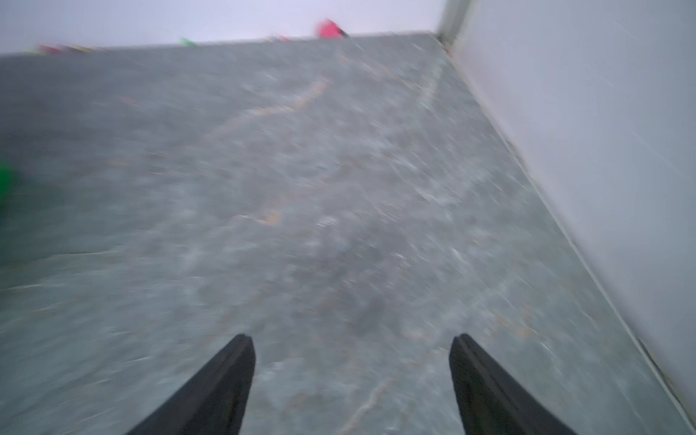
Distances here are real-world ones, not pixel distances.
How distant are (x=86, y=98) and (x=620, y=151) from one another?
64.2 centimetres

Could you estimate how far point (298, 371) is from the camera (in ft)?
0.641

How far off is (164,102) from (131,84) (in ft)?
0.224

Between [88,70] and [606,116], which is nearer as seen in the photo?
[606,116]

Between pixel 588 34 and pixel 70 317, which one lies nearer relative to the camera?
pixel 70 317

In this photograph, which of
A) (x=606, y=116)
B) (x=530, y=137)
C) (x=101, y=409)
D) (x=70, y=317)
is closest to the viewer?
(x=101, y=409)

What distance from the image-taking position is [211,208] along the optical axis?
25.6cm

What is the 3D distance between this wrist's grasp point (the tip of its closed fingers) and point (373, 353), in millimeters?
126

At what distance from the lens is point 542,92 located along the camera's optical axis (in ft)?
1.084

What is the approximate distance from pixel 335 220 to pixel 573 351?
24.4 cm

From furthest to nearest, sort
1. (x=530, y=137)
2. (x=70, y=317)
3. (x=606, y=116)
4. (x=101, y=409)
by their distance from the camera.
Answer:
(x=530, y=137), (x=606, y=116), (x=70, y=317), (x=101, y=409)

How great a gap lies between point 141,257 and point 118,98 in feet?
0.782

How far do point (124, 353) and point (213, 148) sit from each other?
205 millimetres

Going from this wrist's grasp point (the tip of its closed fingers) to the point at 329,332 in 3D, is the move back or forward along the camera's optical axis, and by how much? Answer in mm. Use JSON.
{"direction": "forward", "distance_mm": 115}

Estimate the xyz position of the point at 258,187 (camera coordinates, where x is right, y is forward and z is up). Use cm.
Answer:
(-9.8, 27.2, 2.8)

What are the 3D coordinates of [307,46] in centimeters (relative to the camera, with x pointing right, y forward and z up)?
(-6.6, 41.1, 26.4)

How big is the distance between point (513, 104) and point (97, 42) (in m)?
0.628

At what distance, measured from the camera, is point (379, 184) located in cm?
28.6

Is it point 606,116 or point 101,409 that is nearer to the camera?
point 101,409

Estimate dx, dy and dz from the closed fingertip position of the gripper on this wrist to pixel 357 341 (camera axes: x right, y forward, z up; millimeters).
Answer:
(9, 113, -50)

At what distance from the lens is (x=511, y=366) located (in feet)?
0.682

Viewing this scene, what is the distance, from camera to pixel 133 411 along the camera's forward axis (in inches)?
7.00

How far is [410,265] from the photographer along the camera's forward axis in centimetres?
24.3

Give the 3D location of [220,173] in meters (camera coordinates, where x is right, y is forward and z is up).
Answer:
(-0.144, 0.278, 0.044)

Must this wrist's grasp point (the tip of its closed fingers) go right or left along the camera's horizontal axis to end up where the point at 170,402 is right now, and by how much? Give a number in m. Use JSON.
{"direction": "left", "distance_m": 0.046}

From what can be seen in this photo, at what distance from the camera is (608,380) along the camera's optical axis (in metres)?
0.208

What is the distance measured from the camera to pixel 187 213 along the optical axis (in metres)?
0.252
